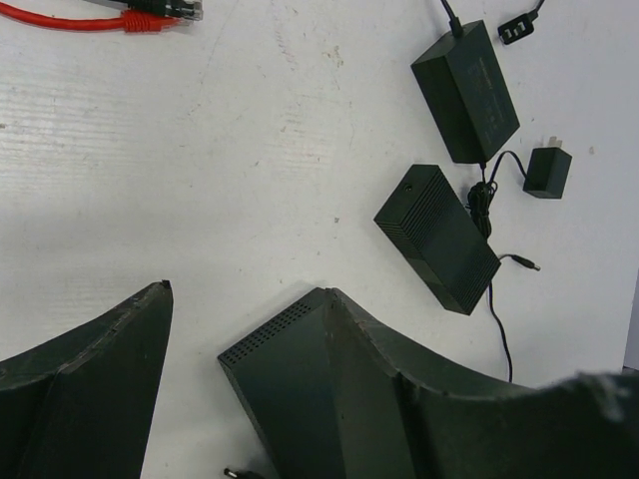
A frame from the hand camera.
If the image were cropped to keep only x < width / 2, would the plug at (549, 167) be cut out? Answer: yes
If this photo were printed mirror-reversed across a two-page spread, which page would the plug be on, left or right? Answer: left
